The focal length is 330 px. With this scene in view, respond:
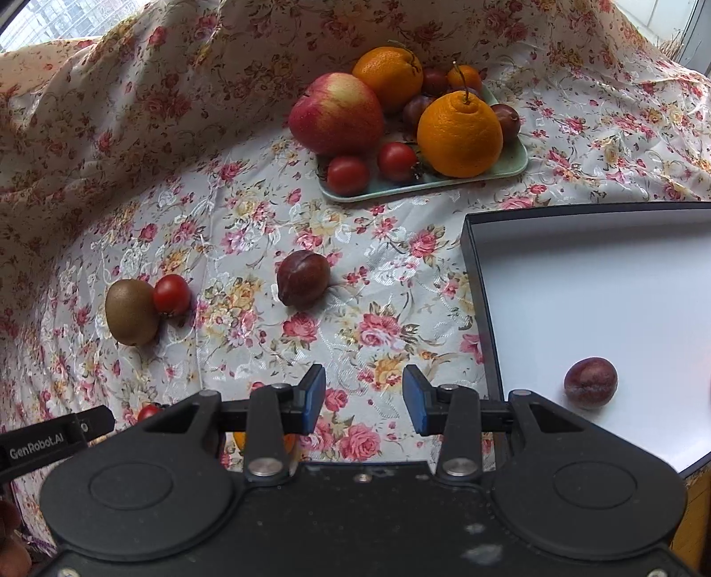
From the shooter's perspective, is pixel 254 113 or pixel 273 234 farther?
pixel 254 113

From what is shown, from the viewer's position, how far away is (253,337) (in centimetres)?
23.5

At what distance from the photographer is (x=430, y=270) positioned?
0.233 m

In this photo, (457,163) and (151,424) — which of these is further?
(457,163)

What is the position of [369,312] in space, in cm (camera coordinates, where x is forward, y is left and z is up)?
(23.1, -0.3, -1.5)

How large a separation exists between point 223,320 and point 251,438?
0.200m

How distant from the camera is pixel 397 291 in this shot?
0.758ft

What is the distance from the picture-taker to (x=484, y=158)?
223 mm

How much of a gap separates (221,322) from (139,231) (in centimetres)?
16.4

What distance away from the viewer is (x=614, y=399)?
0.182 meters

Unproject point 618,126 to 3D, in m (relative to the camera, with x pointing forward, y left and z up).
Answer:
(0.259, -0.289, 0.188)

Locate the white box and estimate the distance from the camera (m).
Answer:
(600, 289), 0.208 m

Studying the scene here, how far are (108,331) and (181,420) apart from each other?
0.919 feet

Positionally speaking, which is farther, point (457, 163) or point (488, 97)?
point (488, 97)

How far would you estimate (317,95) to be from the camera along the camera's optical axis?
216 millimetres

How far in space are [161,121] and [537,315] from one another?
0.396m

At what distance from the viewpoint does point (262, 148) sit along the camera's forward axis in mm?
303

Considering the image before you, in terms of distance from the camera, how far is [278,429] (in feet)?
0.226
